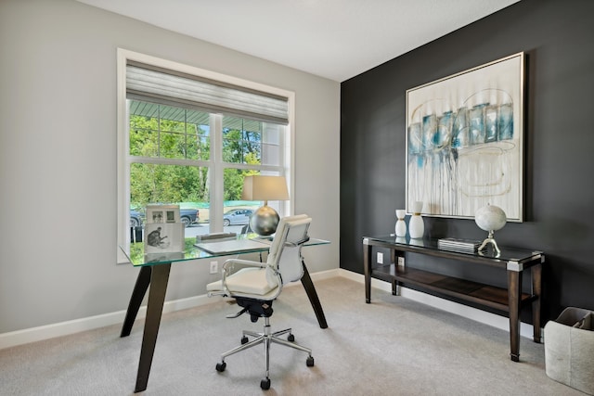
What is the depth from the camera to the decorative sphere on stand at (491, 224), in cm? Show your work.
Edges: (490, 203), (480, 253)
Actual size parallel to the image plane ≈ 38.9 cm
Apparent size = √((490 - 480)² + (253 - 203)²) = 51 px
Focal length ≈ 300 px
Distance = focal length · actual size / apparent size = 300 · 38.9 / 51 = 228.8 cm
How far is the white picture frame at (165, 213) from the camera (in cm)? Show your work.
Edges: (145, 214), (180, 214)
Actual size parallel to the image plane ≈ 23.6 cm
Apparent size = 180 - 145 = 35 px
Distance = focal length · actual size / apparent size = 300 · 23.6 / 35 = 202.3 cm
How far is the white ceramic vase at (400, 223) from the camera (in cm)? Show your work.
Edges: (401, 209), (400, 237)
Actual size parallel to the image plane ≈ 28.7 cm
Apparent size = √((401 - 400)² + (237 - 209)²) = 28 px
Distance = focal length · actual size / apparent size = 300 · 28.7 / 28 = 307.5 cm
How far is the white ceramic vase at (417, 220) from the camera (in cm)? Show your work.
Edges: (416, 201), (416, 239)
Actual size parallel to the image plane ≈ 37.6 cm
Apparent size = 239 - 201 = 38 px
Distance = focal length · actual size / apparent size = 300 · 37.6 / 38 = 296.8 cm
